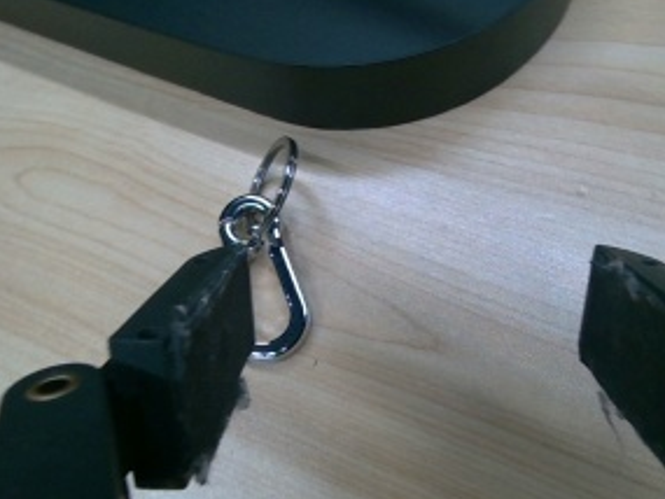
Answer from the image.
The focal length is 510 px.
Given pixel (596,339) and the carabiner at (281,294), return the one farther from the camera.
Options: the carabiner at (281,294) | pixel (596,339)
the carabiner at (281,294)
I'd like to know the distance between pixel (596,339) and the carabiner at (281,294).
Options: 5 centimetres | 3 centimetres | 9 centimetres
9 centimetres
Tell me how much more distant pixel (80,159) is than pixel (577,311).
Options: 5 centimetres | 8 centimetres | 2 centimetres | 3 centimetres
5 centimetres
How far back from the lens is pixel (624,8)?
Options: 16 centimetres | 33 centimetres | 68 centimetres | 8 centimetres
16 centimetres
